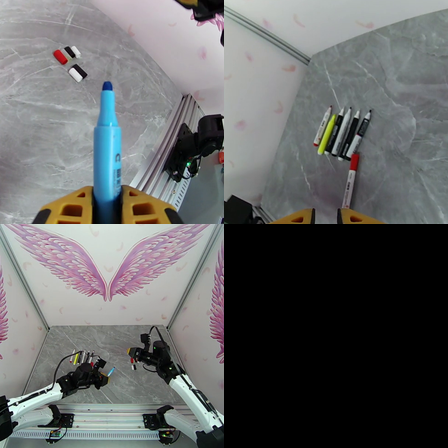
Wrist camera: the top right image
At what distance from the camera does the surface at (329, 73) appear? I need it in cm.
69.8

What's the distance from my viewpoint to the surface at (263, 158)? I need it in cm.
76.4

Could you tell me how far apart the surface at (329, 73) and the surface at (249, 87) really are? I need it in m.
0.343

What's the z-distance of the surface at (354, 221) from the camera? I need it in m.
0.075

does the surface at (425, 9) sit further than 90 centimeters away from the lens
nope

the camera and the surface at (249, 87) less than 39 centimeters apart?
nope

